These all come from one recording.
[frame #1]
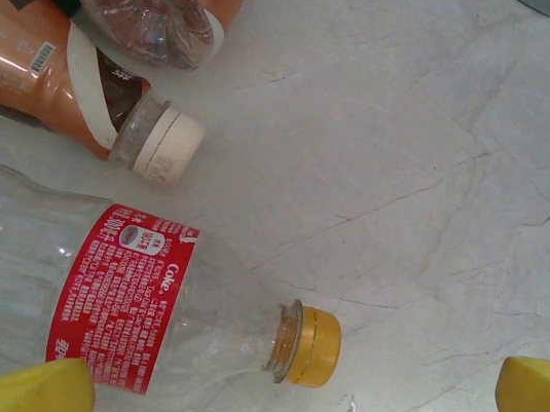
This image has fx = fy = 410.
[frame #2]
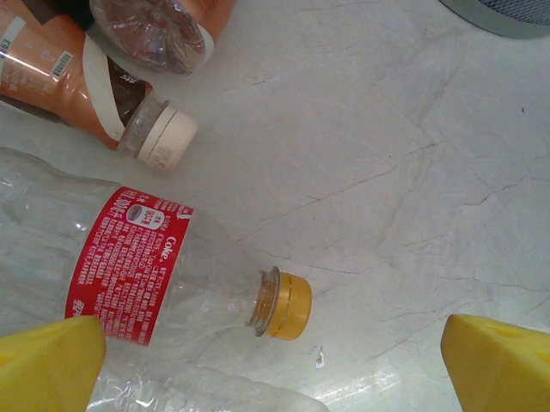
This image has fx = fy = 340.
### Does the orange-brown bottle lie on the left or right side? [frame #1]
left

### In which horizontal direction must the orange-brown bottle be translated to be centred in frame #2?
right

